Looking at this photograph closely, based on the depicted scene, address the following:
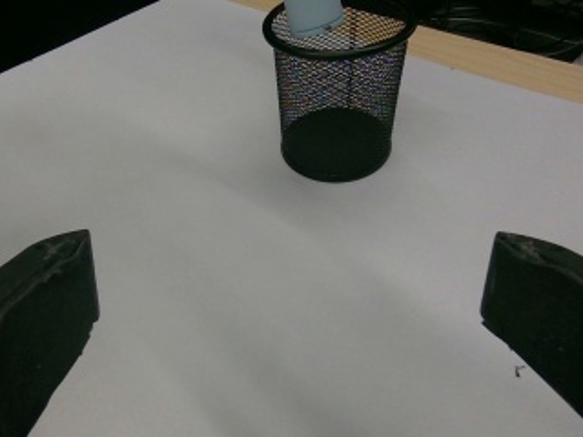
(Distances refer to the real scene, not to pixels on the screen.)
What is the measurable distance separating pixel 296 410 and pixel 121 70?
15.35 inches

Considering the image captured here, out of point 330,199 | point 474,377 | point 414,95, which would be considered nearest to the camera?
point 474,377

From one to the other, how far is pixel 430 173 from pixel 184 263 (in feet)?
0.584

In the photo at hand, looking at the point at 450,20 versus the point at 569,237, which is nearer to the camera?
the point at 569,237

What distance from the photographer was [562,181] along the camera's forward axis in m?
0.273

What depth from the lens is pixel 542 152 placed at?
0.958ft

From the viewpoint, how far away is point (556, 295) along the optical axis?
0.243 ft

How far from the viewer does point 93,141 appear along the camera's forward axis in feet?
1.101

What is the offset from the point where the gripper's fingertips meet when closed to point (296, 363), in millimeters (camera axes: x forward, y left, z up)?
(90, -4, -67)

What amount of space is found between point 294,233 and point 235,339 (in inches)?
3.07

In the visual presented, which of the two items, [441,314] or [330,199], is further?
[330,199]

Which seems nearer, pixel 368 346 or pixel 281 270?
pixel 368 346

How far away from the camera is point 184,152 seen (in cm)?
31.8

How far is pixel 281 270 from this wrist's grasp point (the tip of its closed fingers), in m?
0.130

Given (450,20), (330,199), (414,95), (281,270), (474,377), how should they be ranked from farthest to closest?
(450,20), (414,95), (330,199), (281,270), (474,377)

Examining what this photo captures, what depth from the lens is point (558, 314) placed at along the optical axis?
0.074 m

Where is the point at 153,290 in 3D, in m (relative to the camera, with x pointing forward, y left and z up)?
(0.234, 0.084, -0.044)

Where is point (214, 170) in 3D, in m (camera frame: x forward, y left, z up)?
(0.302, 0.060, 0.037)

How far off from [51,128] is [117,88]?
0.255 ft

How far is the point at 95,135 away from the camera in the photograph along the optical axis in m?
0.341

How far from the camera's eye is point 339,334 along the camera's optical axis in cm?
21.2

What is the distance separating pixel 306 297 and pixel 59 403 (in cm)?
14.2

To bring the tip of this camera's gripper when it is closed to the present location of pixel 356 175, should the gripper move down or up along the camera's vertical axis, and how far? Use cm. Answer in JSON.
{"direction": "up", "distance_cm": 3.6}

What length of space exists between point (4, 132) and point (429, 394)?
1.351 feet

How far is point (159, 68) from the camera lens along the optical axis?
41.2 centimetres

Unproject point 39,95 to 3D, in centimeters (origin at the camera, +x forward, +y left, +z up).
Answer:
(39.2, 26.6, 13.0)

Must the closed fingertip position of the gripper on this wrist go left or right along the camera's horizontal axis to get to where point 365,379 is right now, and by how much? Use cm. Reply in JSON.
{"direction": "right", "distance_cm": 3.8}
